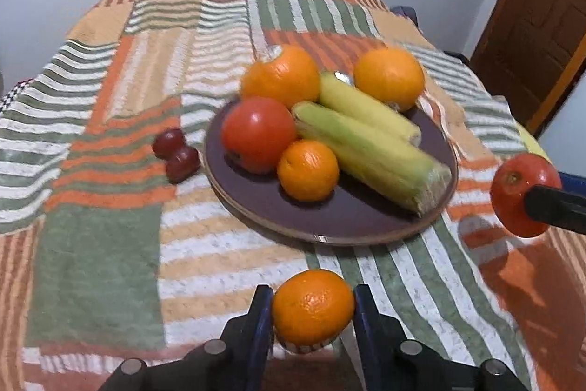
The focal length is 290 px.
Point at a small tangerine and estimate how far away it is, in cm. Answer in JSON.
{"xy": [312, 307], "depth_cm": 10.1}
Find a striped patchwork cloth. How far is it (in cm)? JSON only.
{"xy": [96, 256], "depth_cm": 13.6}
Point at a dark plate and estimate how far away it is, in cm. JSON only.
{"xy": [341, 213], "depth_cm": 17.8}
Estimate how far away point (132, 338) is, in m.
0.118
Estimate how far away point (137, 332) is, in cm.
12.0
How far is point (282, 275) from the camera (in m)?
0.154
